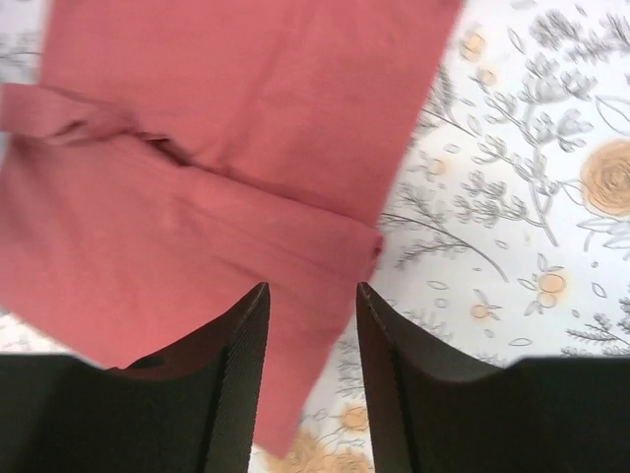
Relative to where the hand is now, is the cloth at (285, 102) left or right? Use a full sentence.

Aligning the TCP with the cloth at (285, 102) requires a shift to the left.

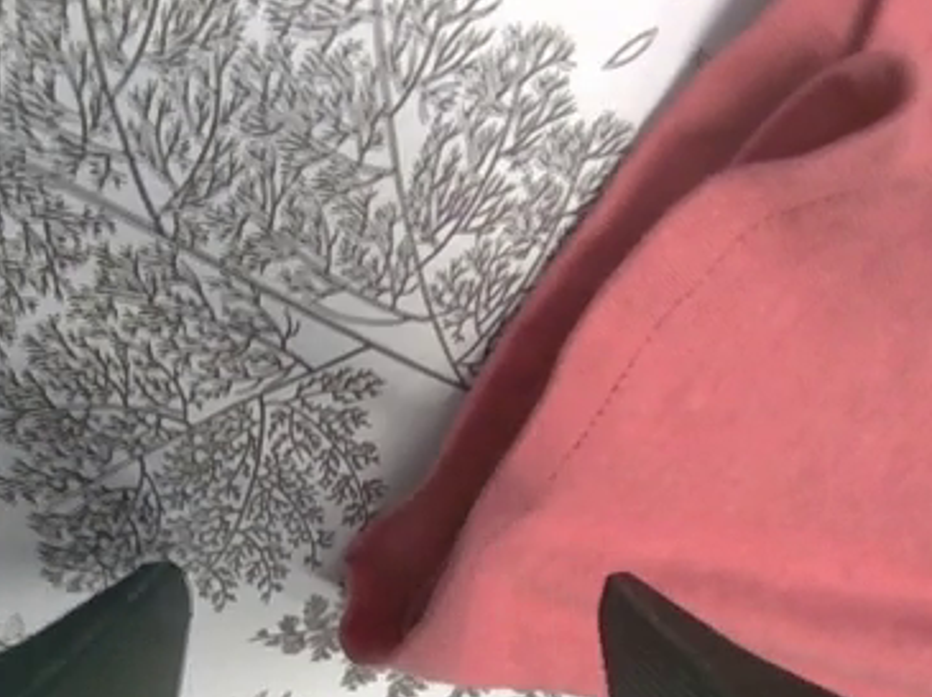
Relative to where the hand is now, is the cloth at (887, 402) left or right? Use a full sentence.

Aligning the TCP with the cloth at (887, 402) requires a shift to the right.

